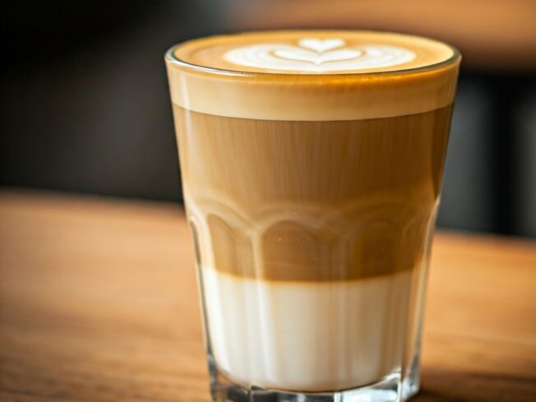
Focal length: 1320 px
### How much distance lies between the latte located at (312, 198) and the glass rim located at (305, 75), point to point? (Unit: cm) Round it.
4 cm

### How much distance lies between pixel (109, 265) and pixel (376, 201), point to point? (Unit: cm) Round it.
19 cm

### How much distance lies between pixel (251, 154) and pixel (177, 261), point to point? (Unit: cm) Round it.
18 cm

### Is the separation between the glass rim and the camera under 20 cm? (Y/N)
N

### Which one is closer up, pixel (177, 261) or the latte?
the latte

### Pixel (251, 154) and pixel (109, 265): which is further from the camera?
pixel (109, 265)

